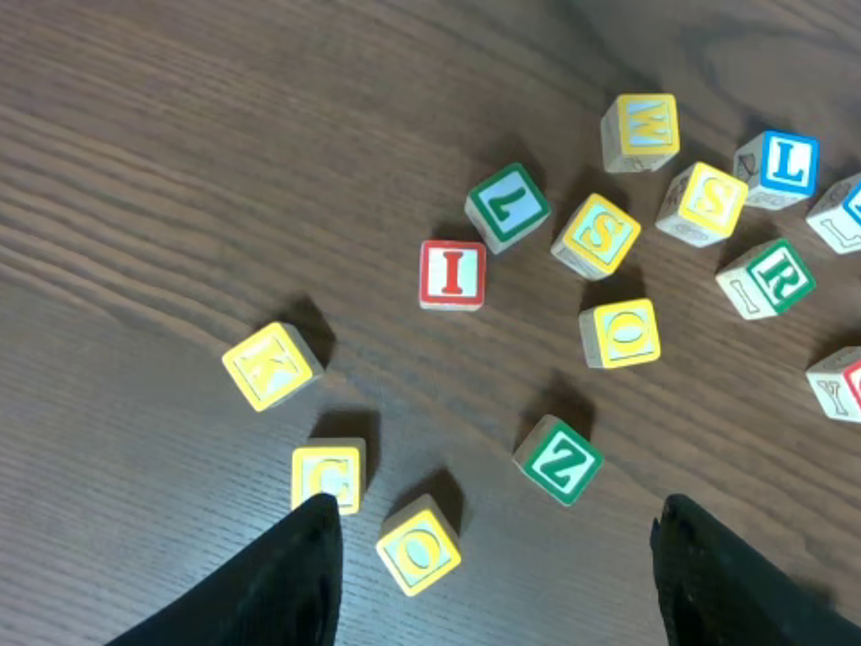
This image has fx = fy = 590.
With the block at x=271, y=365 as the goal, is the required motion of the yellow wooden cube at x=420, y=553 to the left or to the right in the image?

left

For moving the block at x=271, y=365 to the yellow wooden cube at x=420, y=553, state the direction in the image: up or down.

down

